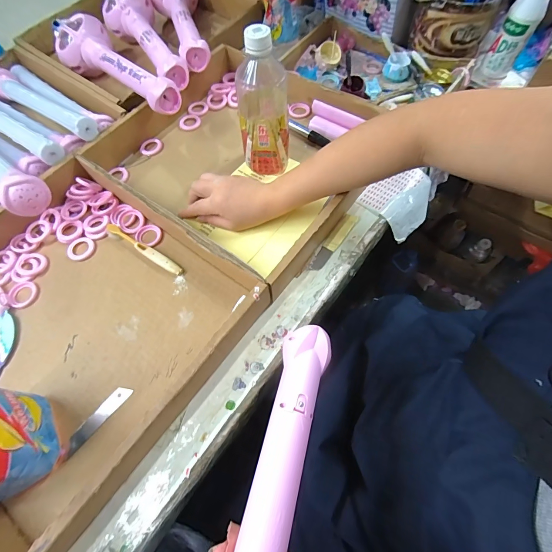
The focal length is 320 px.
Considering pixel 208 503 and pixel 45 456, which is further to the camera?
pixel 208 503

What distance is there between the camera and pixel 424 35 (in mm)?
549

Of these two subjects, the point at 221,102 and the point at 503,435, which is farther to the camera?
the point at 221,102

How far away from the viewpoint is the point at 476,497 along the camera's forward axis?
221 millimetres

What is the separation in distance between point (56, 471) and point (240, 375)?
0.213 meters

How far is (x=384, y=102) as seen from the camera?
552mm

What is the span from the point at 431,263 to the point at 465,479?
90.6 centimetres

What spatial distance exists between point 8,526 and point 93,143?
0.479 m

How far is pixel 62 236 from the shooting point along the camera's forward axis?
457 mm

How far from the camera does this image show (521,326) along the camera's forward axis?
0.235 m

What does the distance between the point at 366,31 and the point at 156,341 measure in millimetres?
656

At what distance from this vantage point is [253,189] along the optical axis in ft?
1.384

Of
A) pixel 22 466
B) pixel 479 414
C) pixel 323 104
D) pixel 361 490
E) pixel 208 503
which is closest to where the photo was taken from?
pixel 479 414

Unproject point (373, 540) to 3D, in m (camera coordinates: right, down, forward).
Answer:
(0.107, 0.290, 0.346)

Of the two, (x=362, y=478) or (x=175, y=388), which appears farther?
(x=362, y=478)

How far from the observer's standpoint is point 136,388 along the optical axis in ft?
1.186

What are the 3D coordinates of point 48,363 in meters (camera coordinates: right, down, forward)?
(-0.275, 0.106, 0.383)

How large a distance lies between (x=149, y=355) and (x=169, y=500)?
0.499ft

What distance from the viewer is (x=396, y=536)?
327 mm

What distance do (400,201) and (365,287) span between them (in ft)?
2.402

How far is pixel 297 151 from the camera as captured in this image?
0.529 meters

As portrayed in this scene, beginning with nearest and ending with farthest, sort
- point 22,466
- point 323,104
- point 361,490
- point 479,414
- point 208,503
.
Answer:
point 479,414
point 22,466
point 361,490
point 208,503
point 323,104

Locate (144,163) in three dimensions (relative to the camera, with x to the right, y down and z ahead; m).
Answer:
(-0.217, -0.187, 0.523)
